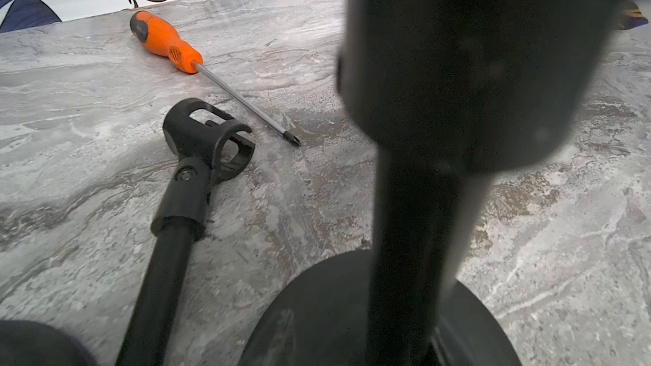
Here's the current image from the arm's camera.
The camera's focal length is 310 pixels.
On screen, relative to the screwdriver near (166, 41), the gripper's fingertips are lower.
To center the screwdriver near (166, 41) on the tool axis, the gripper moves 0.18 m to the left and 0.04 m up.
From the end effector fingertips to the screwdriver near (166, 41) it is 0.31 m.
